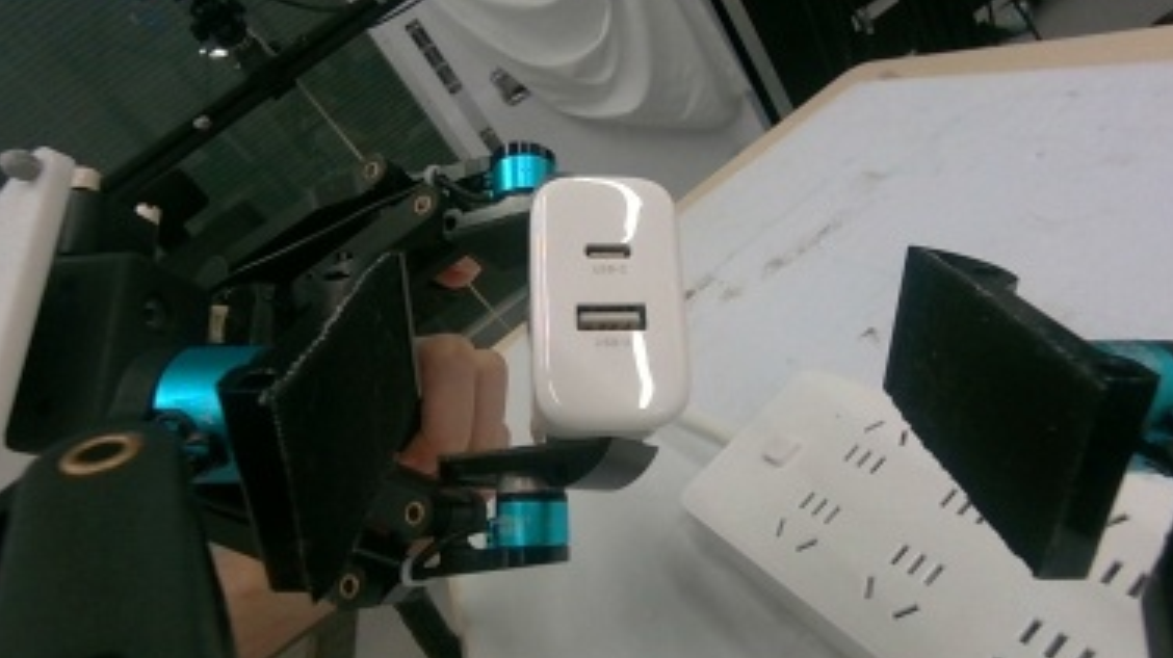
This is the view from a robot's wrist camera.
**Is it true or false that the white power strip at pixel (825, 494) lies on the side of the white UGREEN wall charger opposite the left?**
true

**Suppose the white power strip and a cup placed at the exact middle of the image trade positions. Which way does the white power strip travel, right or left?**
left

**With focus locked on the white UGREEN wall charger, does the white power strip sit behind the focus or in front of the focus?**
behind the focus

**Suppose one were moved onto the camera's line of sight to the other, both keeping their distances. Which of the white power strip or the white UGREEN wall charger would be blocked?**
the white power strip

